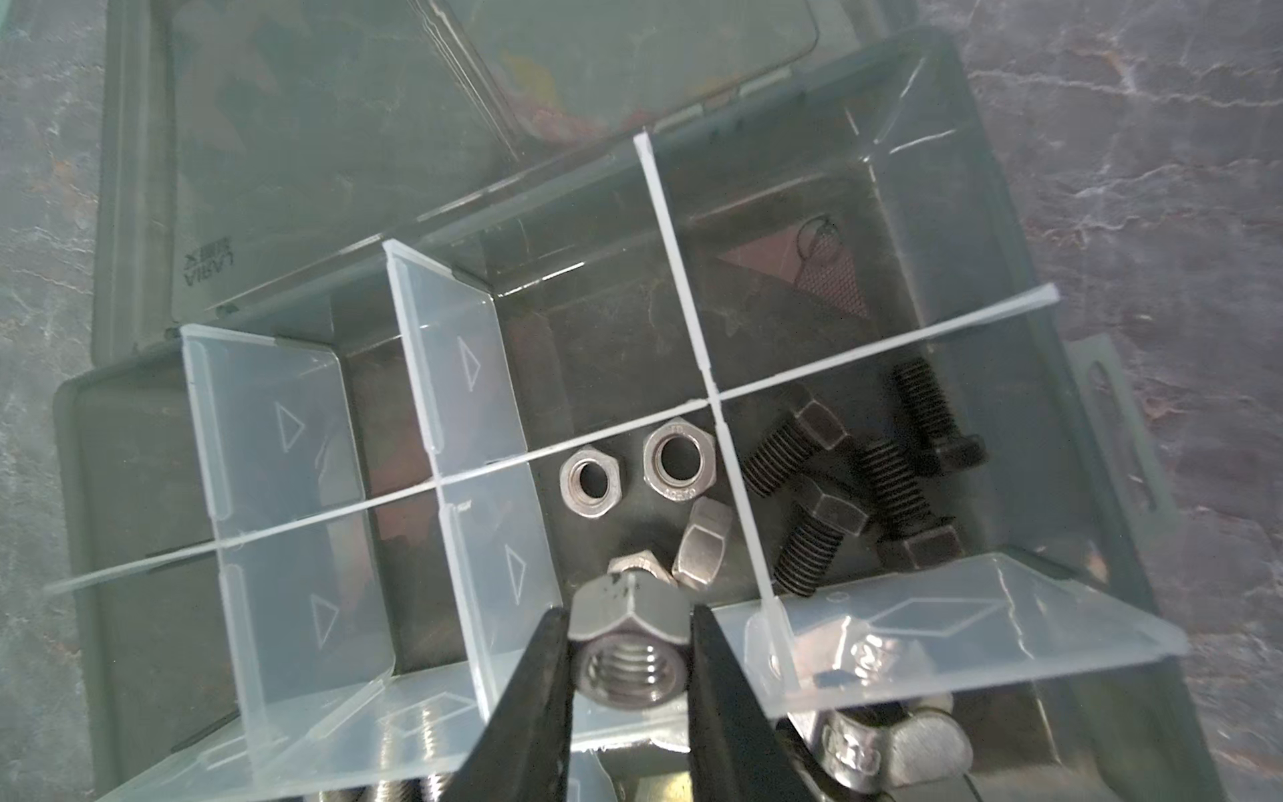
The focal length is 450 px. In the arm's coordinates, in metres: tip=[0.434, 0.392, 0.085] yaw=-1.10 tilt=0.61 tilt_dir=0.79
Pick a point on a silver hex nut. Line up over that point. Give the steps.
Silver hex nut: at (633, 659)
Where the gripper would land: (625, 640)
Offset right in the picture ≈ 0.004 m
Offset up in the picture ≈ 0.000 m
Picture right, in the arm's axes = (cos(yaw), sin(yaw)) = (cos(-1.10), sin(-1.10)) = (0.454, -0.891)
Picture up, in the arm's axes = (-sin(yaw), cos(yaw)) = (0.891, 0.454)
Move = offset right × picture right + offset up × picture up = 0.004 × (0.454, -0.891) + 0.000 × (0.891, 0.454) = (0.002, -0.004) m
Target = tip + move = (0.434, 0.392) + (0.002, -0.004) = (0.436, 0.388) m
Length of the move = √(0.002² + (-0.004)²) = 0.004 m
Lined up before moving (within 0.02 m)? 0.004 < 0.02, so yes
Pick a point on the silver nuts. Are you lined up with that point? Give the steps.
Silver nuts: at (589, 486)
Where the gripper would land: (625, 640)
Offset right in the picture ≈ -0.026 m
Offset up in the picture ≈ 0.023 m
Picture right, in the arm's axes = (cos(yaw), sin(yaw)) = (cos(-1.10), sin(-1.10)) = (0.454, -0.891)
Picture up, in the arm's axes = (-sin(yaw), cos(yaw)) = (0.891, 0.454)
Move = offset right × picture right + offset up × picture up = -0.026 × (0.454, -0.891) + 0.023 × (0.891, 0.454) = (0.009, 0.034) m
Target = tip + move = (0.434, 0.392) + (0.009, 0.034) = (0.443, 0.426) m
Length of the move = √(0.009² + 0.034²) = 0.035 m
Lined up (within 0.02 m)? 0.035 ≥ 0.02, so no
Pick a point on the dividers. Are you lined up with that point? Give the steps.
Dividers: at (458, 361)
Where the gripper would land: (625, 640)
Offset right in the picture ≈ -0.058 m
Offset up in the picture ≈ 0.062 m
Picture right, in the arm's axes = (cos(yaw), sin(yaw)) = (cos(-1.10), sin(-1.10)) = (0.454, -0.891)
Picture up, in the arm's axes = (-sin(yaw), cos(yaw)) = (0.891, 0.454)
Move = offset right × picture right + offset up × picture up = -0.058 × (0.454, -0.891) + 0.062 × (0.891, 0.454) = (0.029, 0.080) m
Target = tip + move = (0.434, 0.392) + (0.029, 0.080) = (0.463, 0.472) m
Length of the move = √(0.029² + 0.080²) = 0.085 m
Lined up (within 0.02 m)? 0.085 ≥ 0.02, so no
